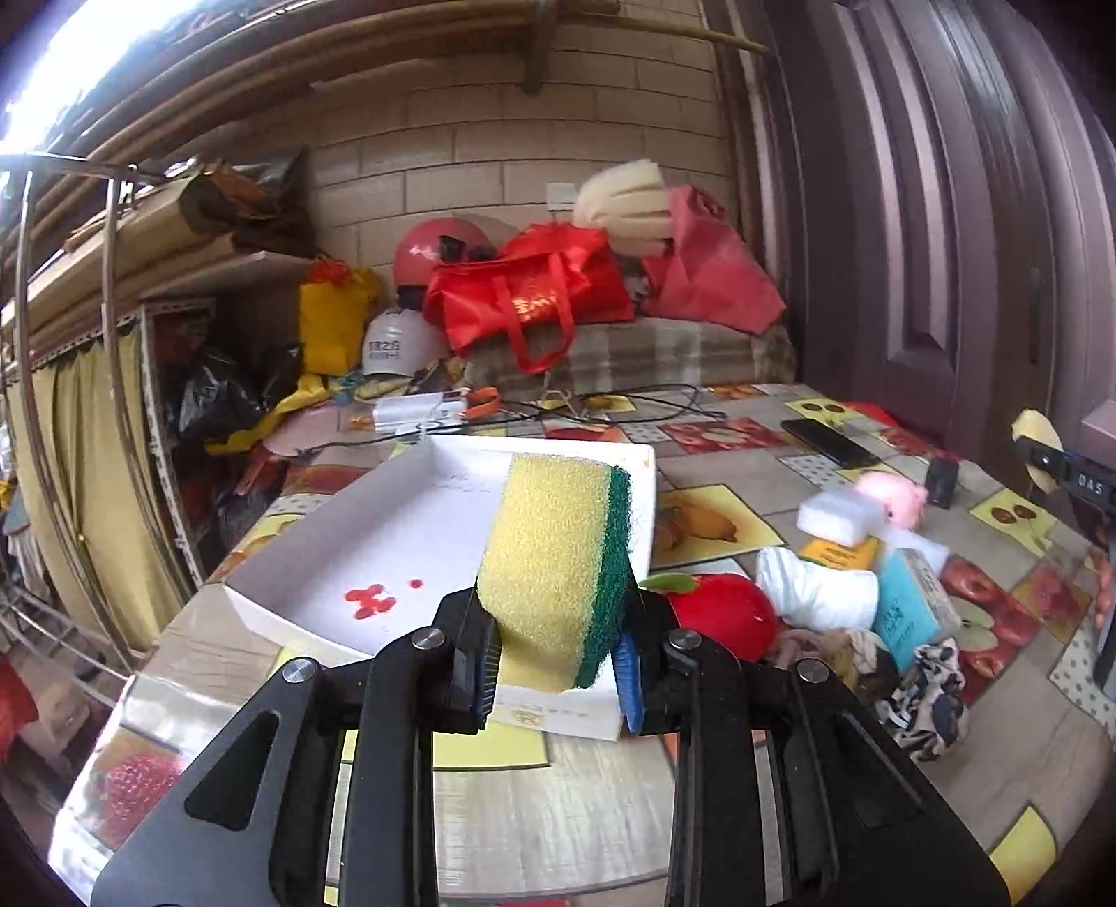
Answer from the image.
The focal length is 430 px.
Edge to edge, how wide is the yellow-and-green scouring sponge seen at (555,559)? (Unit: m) 0.029 m
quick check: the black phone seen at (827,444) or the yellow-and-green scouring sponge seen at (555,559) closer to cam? the yellow-and-green scouring sponge
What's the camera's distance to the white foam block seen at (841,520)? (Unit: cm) 24.6 cm
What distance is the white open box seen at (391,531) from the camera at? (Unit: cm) 34.7 cm
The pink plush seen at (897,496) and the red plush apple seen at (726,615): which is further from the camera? the pink plush
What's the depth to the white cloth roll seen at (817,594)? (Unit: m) 0.211 m
